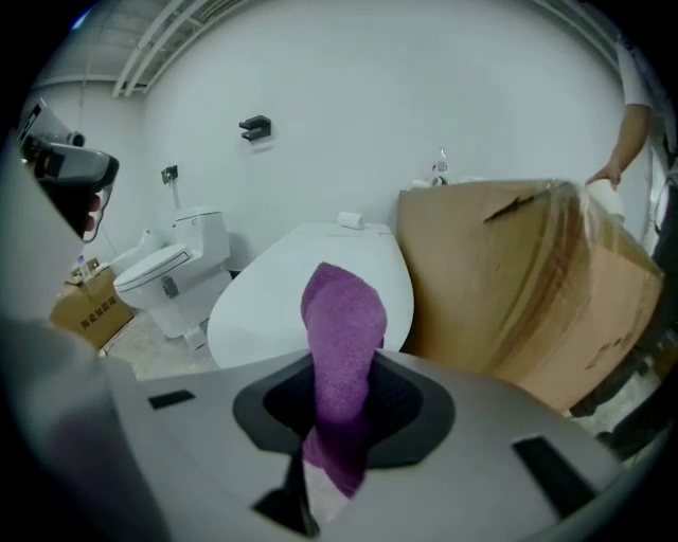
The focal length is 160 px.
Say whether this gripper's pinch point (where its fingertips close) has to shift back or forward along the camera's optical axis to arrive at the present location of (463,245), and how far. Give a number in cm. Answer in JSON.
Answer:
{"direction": "forward", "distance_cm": 4.8}

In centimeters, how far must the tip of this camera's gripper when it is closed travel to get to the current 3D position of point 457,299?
14.5

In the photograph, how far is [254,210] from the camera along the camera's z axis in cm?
94.7

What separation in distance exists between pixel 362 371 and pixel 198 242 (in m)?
1.093

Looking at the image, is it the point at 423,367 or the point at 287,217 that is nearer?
the point at 423,367

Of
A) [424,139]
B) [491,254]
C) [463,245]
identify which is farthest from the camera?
[424,139]

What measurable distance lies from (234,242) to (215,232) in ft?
1.030

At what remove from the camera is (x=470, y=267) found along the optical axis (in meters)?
0.136

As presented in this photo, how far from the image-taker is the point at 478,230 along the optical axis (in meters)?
0.127

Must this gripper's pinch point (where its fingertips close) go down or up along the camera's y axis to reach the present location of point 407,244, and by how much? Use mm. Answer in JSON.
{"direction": "up", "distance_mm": 135}

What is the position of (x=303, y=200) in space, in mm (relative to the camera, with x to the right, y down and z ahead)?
(-229, -406, 862)

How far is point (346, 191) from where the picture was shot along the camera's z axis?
79.6 cm

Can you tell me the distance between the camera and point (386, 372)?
7.6 centimetres

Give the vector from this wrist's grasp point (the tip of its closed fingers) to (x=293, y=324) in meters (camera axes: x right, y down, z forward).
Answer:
(-0.063, 0.023, 0.109)

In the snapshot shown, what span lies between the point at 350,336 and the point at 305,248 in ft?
1.313

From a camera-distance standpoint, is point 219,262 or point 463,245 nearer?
point 463,245

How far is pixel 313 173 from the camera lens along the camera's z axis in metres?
0.782

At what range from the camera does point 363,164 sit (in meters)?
0.719

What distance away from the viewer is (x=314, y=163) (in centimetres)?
75.8

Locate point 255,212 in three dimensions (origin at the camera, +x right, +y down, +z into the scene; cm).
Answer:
(-58.2, -39.2, 95.2)

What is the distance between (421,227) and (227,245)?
1.090 meters

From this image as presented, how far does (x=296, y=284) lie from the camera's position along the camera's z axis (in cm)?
29.9

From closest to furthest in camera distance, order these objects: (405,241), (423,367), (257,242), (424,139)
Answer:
(423,367)
(405,241)
(424,139)
(257,242)

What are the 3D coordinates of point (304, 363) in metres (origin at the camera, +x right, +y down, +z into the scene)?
(-0.021, 0.051, 0.079)

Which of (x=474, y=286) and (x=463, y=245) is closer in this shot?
(x=474, y=286)

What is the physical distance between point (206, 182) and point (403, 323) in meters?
1.549

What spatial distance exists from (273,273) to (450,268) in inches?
12.85
